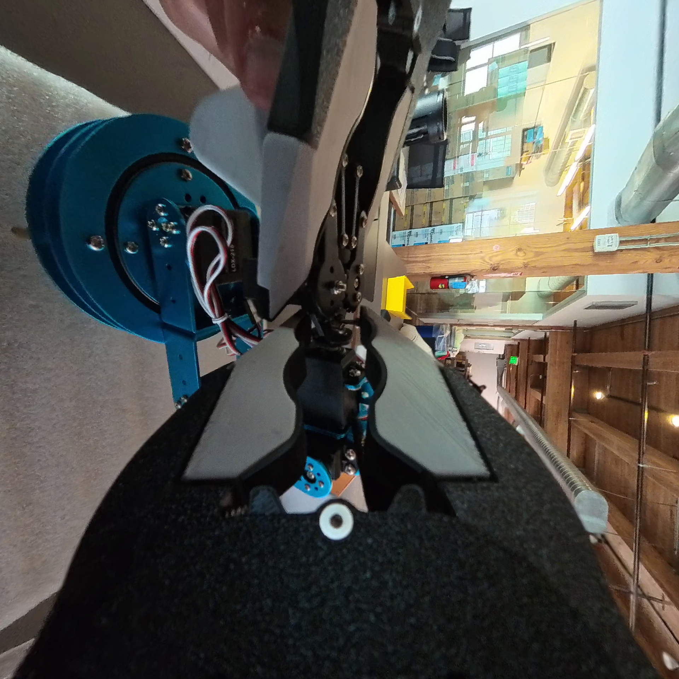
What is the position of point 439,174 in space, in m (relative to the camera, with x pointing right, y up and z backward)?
(0.833, 1.373, -2.366)

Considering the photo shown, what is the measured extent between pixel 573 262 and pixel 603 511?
10.514 feet

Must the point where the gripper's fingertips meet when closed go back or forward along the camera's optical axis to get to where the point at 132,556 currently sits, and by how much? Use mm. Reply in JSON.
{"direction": "back", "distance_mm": 102}

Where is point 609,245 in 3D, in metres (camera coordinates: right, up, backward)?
(1.904, 0.663, -2.011)

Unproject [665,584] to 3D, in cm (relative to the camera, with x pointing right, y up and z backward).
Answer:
(340.3, -255.8, -297.1)

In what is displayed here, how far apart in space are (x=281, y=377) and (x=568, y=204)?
15.826 ft

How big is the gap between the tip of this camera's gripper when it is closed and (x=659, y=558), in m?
5.585

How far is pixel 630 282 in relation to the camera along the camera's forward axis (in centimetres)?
314.0

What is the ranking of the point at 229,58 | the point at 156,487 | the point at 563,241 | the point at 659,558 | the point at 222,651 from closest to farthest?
the point at 222,651, the point at 156,487, the point at 229,58, the point at 563,241, the point at 659,558

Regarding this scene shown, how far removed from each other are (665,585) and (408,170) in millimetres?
4910

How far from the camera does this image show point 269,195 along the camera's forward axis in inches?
3.59

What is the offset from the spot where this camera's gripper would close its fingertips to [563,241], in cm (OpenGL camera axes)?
(173.0, 74.4, -204.3)

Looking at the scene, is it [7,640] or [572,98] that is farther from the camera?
[572,98]

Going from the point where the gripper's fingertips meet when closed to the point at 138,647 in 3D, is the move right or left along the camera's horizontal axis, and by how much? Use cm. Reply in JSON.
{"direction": "left", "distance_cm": 2.6}

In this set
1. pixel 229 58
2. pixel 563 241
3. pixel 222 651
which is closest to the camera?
pixel 222 651

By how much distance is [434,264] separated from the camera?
8.568 feet

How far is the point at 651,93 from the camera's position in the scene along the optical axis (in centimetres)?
307.3

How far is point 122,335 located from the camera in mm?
207

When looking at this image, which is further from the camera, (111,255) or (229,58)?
(111,255)

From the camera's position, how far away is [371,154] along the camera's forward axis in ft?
0.440

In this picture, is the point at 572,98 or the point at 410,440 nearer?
the point at 410,440

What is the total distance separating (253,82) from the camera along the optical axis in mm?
86

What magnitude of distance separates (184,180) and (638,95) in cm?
517.7

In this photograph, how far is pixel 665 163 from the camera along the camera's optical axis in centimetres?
207.9

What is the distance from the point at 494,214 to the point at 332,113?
4695 mm

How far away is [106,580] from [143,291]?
13.4 centimetres

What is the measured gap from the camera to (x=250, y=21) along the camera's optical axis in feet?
0.261
